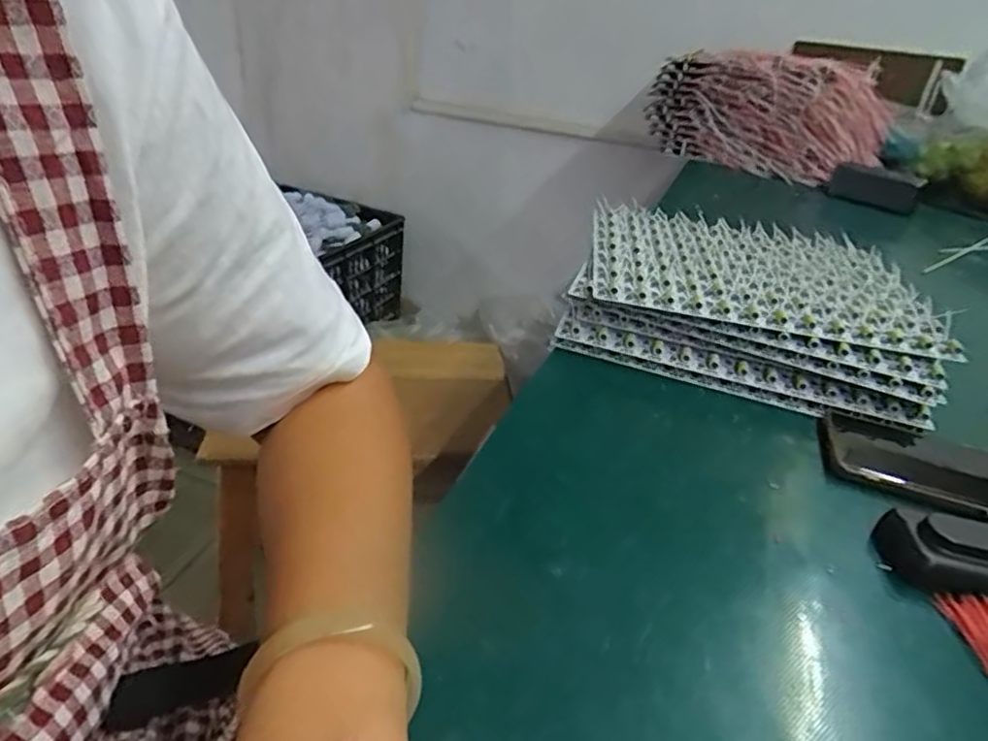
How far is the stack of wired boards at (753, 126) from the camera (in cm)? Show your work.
Edge pixels: (647, 94), (888, 133)
Actual span ≈ 43.6 cm
Span in pixels = √((888 - 647)² + (133 - 94)²) = 244 px
Focal length ≈ 640 px
Depth = focal length × actual span / span in pixels = 640 × 43.6 / 244 = 114.4 cm
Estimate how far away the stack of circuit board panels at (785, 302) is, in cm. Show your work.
Edge pixels: (586, 260), (964, 363)
Actual span ≈ 37.9 cm
Span in pixels = √((964 - 586)² + (363 - 260)²) = 392 px
Depth = focal length × actual span / span in pixels = 640 × 37.9 / 392 = 61.9 cm
